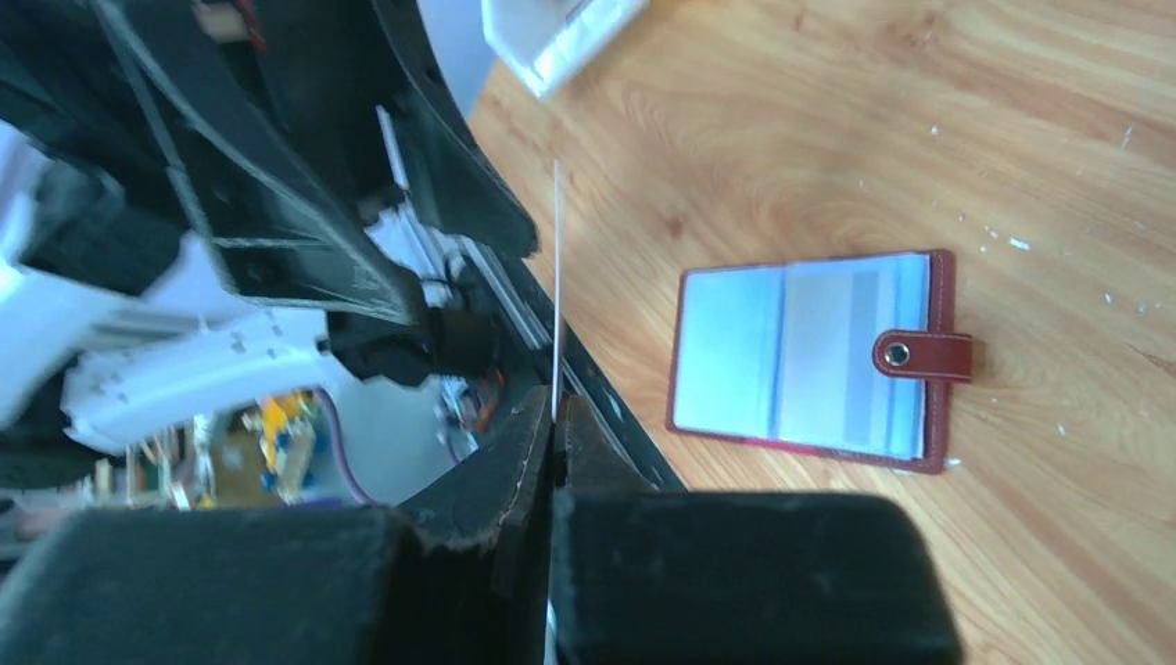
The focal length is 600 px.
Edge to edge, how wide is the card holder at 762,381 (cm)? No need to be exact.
roughly 10 cm

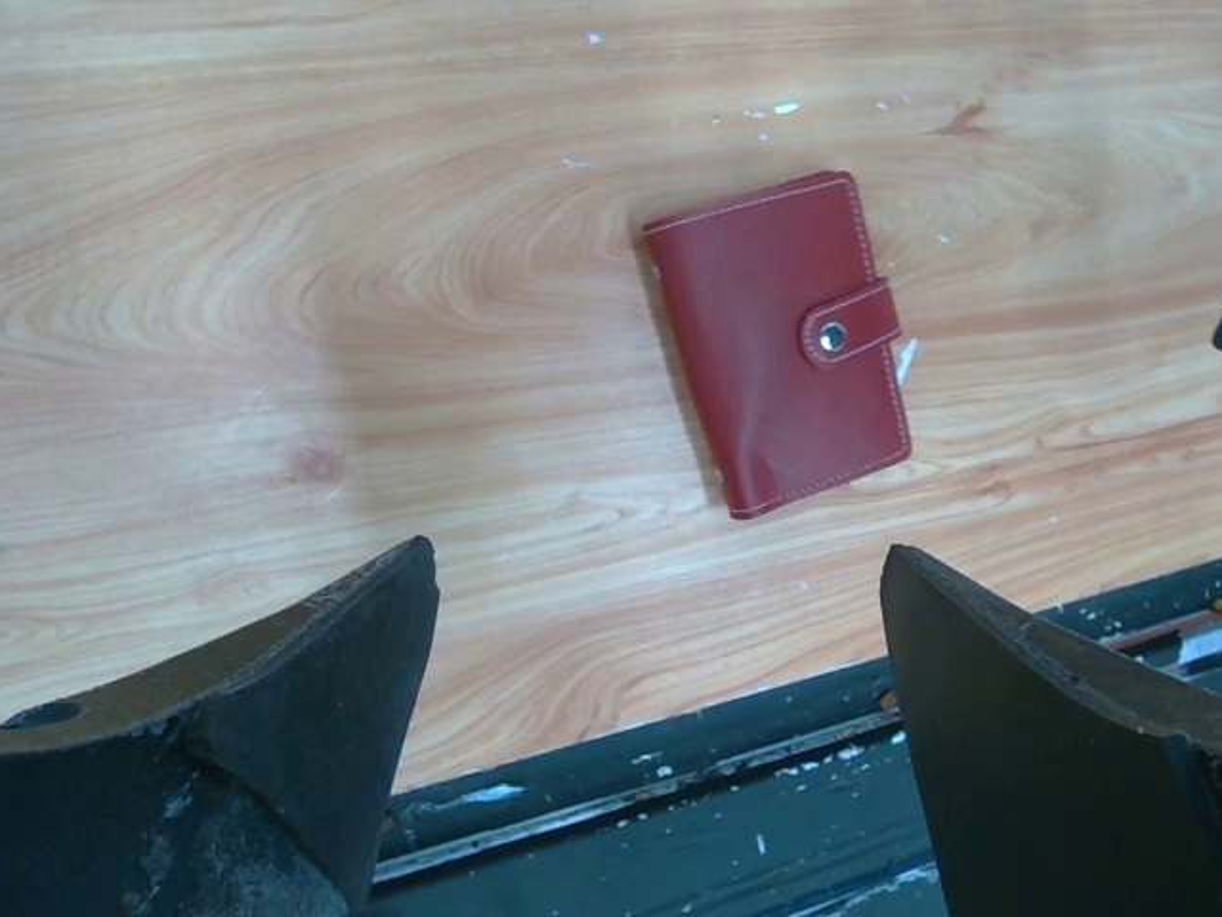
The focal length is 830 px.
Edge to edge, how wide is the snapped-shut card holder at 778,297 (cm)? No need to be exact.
roughly 8 cm

